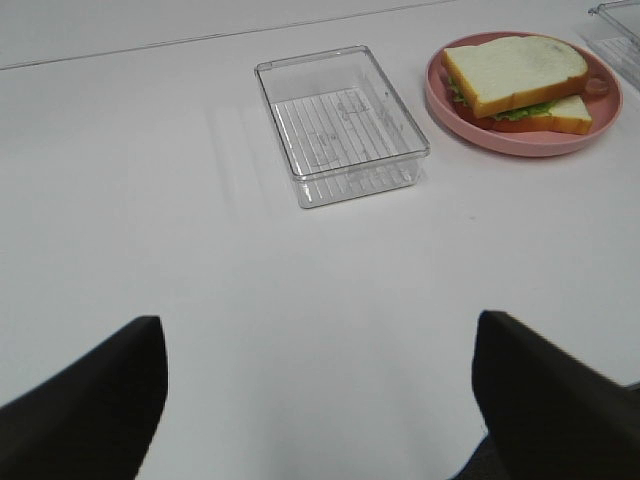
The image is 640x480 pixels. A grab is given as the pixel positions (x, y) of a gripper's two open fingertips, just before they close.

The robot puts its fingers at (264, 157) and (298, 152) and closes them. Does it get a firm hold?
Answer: Yes

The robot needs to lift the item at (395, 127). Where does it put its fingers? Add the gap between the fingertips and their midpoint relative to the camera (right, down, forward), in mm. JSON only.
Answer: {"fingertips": [[267, 154], [290, 144]], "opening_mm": 28, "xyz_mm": [-41, -71, 512]}

